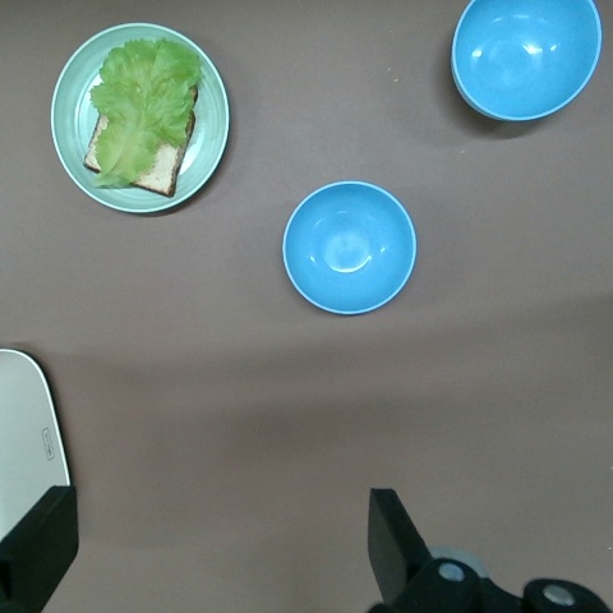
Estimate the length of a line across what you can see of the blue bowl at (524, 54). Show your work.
Actual size ~ 13.4 cm
Opposite edges: (451, 60), (597, 60)
Apparent size = 597 - 451 = 146 px
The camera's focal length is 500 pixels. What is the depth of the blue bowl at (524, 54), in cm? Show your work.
Depth = focal length * actual size / apparent size = 500 * 13.4 / 146 = 45.9 cm
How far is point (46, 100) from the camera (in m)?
0.563
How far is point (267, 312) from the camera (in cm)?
57.0
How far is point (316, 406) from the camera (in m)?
0.577
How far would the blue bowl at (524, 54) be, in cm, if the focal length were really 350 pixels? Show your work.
Depth = focal length * actual size / apparent size = 350 * 13.4 / 146 = 32.1 cm
